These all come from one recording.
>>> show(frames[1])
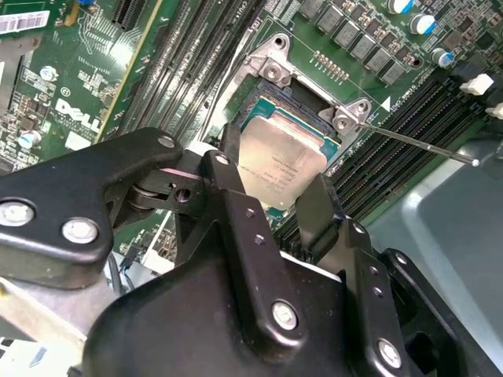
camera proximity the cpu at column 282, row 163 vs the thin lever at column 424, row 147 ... The thin lever
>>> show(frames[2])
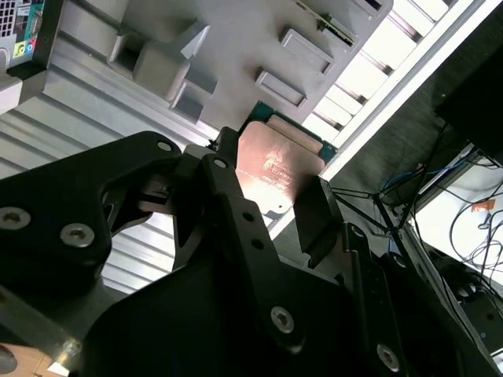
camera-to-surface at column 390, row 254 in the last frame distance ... 112mm
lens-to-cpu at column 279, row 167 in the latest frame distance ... 146mm
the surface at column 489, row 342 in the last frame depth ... 1574mm
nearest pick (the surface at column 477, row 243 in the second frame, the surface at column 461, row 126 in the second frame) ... The surface at column 461, row 126 in the second frame
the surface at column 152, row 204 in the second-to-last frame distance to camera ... 102mm
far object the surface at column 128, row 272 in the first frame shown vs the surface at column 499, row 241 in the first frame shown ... The surface at column 128, row 272 in the first frame shown
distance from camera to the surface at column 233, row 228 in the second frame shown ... 79mm
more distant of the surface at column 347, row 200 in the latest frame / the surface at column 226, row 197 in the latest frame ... The surface at column 347, row 200 in the latest frame
